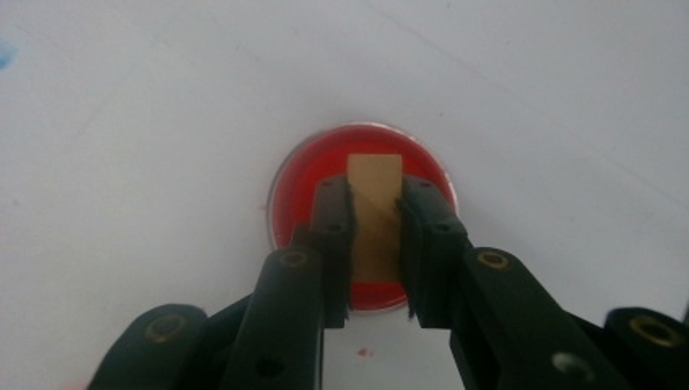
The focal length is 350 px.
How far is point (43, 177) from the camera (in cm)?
14.7
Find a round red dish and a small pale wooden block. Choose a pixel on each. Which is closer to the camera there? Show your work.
Round red dish: pixel (317, 160), depth ≈ 14.6 cm
Small pale wooden block: pixel (374, 169), depth ≈ 9.6 cm
Comparison: 9.6 < 14.6
Closer to the camera: small pale wooden block
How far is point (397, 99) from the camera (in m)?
0.169
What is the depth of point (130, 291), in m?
0.144
